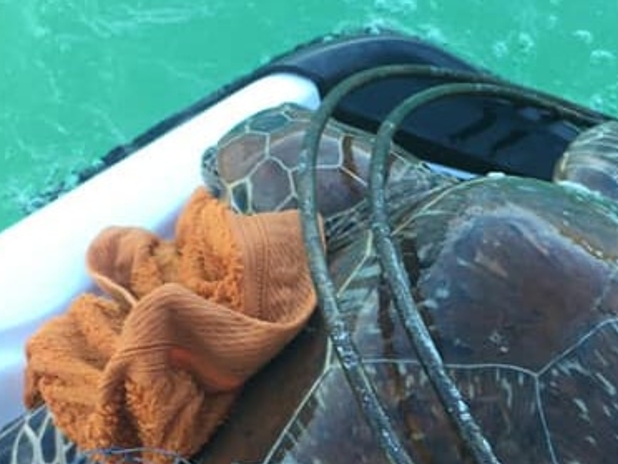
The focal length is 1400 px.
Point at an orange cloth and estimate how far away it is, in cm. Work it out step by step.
Position in the image: (168, 333)
Edges: (65, 433), (294, 213)
Apparent size = sqrt((294 - 65)**2 + (433 - 213)**2) = 318 px
True size ~ 25.0 cm
Distance = focal length * true size / apparent size = 1400 * 25.0 / 318 = 110.1 cm
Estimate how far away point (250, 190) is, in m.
1.34
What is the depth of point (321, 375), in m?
1.06
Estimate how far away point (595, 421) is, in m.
1.00
